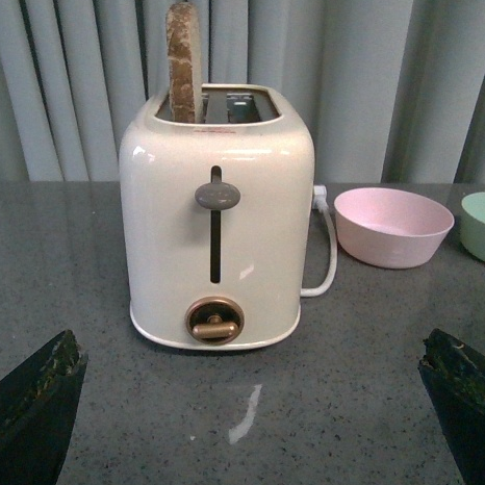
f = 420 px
1. I'm curious how wide the toaster is. In cm, please. Digits only.
11.8
2. What distance separates the toaster from the camera, in cm? Digits only.
22.0
